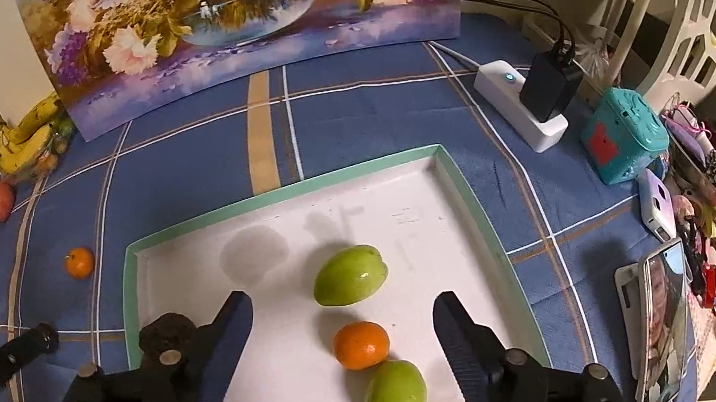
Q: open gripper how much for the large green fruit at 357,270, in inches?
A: 1.4
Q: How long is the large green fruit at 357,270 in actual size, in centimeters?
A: 5.1
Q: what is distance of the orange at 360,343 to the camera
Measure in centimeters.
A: 17.3
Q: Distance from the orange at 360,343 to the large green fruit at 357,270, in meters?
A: 0.046
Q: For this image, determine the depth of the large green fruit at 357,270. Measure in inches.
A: 7.6
